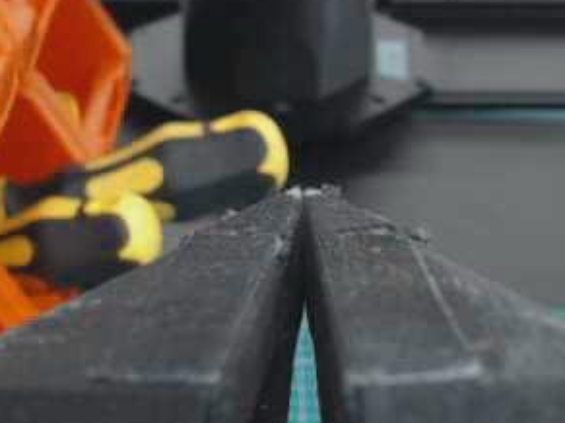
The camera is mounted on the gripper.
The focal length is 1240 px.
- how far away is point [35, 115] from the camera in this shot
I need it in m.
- Approximately 0.426 metres
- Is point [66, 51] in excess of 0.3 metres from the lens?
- Yep
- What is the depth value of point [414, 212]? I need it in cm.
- Approximately 72.5 centimetres
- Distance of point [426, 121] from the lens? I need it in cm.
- Approximately 81.5 centimetres
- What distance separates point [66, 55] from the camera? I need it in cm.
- Approximately 51.2 centimetres
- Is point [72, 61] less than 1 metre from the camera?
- Yep
